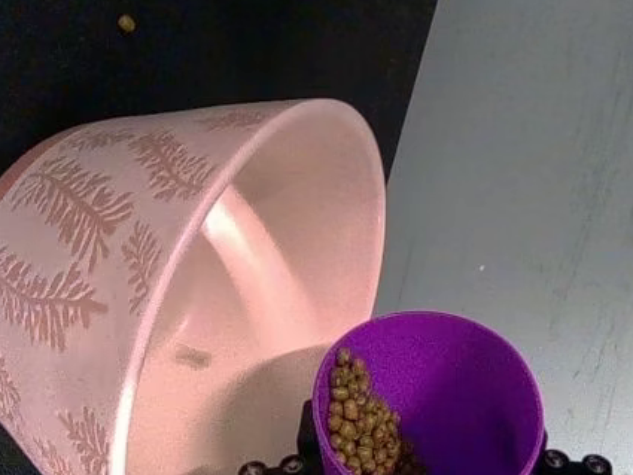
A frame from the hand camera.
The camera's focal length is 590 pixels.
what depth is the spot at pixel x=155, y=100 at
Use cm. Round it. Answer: about 21 cm
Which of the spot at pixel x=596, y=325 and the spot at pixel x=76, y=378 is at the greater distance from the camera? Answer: the spot at pixel x=596, y=325
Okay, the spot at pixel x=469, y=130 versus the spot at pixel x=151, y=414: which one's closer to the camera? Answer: the spot at pixel x=151, y=414
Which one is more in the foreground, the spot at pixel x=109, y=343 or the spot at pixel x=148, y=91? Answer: the spot at pixel x=109, y=343
